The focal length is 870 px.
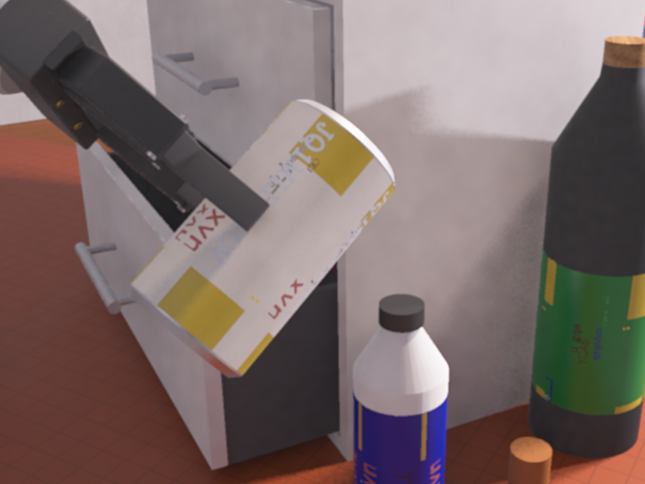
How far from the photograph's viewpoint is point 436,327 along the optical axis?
658 mm

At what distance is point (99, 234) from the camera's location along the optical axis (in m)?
0.905

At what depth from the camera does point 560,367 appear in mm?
644

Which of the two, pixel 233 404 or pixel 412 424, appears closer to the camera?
pixel 412 424

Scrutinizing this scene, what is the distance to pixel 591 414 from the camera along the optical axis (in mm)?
645

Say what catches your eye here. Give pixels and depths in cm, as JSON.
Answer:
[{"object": "cylinder", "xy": [528, 468], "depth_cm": 60.0}, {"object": "can", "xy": [281, 252], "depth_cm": 38.2}, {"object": "bottle", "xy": [602, 260], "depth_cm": 59.7}]

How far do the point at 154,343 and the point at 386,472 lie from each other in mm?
262

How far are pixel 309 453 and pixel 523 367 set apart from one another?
191 millimetres

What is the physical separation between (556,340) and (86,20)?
41.8 cm

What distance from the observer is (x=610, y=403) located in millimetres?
640

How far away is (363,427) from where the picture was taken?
1.890 feet

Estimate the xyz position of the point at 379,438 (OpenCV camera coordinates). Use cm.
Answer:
(3.7, 12.9, 56.9)

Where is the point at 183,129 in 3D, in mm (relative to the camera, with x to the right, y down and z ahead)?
(-57, -47, 364)

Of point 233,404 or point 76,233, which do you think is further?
point 76,233

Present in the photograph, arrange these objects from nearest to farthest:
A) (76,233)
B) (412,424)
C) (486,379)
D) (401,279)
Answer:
(412,424) → (401,279) → (486,379) → (76,233)

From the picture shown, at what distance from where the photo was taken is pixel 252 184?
387 millimetres

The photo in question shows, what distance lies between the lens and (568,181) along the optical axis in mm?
594

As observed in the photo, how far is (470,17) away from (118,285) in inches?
17.89
